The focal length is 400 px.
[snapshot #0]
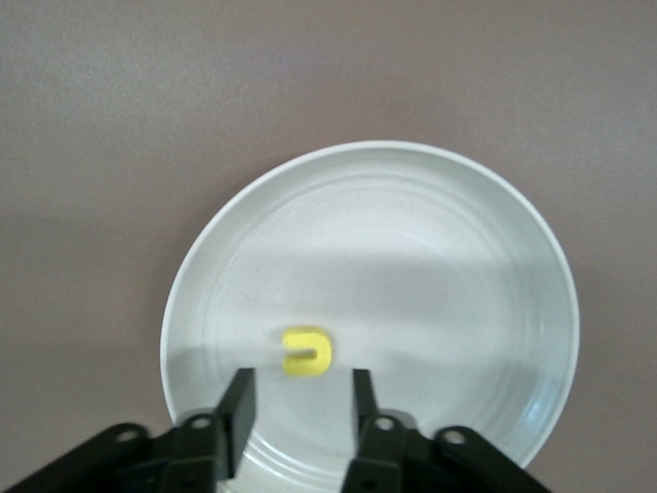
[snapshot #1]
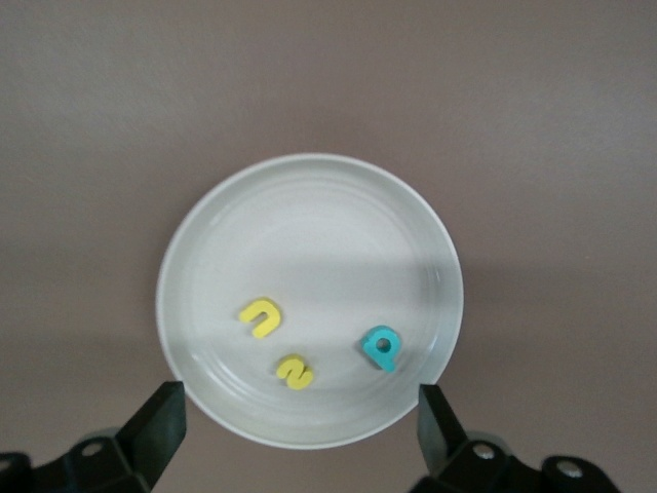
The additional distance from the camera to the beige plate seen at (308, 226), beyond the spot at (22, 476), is 17 cm.
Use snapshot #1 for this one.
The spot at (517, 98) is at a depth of 28 cm.
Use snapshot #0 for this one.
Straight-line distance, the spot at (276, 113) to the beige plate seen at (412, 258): 10 cm.
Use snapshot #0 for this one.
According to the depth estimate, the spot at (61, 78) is 18 cm from the camera.
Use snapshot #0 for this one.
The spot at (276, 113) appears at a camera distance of 19 cm.
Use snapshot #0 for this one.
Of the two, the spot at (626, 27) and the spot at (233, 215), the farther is the spot at (626, 27).
